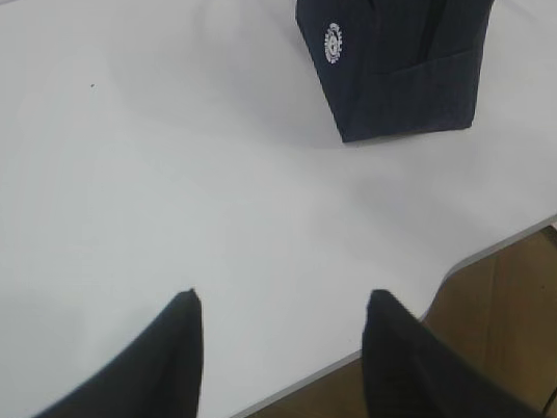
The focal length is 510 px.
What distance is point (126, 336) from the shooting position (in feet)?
1.215

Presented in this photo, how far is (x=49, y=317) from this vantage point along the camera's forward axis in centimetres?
38.2

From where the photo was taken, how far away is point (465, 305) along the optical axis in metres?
0.939

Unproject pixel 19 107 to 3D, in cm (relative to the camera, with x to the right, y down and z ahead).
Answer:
(-26.0, -10.2, 51.1)

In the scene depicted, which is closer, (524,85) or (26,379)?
(26,379)

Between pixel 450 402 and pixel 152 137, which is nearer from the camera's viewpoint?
pixel 450 402

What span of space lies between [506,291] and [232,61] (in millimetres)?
693

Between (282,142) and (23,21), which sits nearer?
(282,142)

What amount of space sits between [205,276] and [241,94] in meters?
0.199

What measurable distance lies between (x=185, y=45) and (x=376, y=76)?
0.262 meters

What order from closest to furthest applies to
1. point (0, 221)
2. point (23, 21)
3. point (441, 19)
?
point (441, 19) → point (0, 221) → point (23, 21)

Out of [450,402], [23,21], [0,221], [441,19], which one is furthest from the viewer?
[23,21]

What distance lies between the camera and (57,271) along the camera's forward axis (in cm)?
40.4

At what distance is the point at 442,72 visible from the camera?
375mm

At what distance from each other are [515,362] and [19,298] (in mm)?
795

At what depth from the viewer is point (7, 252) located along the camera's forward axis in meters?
0.417

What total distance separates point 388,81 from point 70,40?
0.380m

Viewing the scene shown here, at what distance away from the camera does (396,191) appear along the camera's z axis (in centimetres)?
42.6

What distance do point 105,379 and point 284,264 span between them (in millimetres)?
314

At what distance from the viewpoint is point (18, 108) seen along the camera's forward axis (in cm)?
51.0

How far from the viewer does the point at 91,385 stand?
0.080m

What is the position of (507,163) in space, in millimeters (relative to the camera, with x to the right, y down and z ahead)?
(192, -38, 434)

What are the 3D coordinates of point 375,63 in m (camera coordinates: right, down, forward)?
(0.069, -0.104, 0.363)
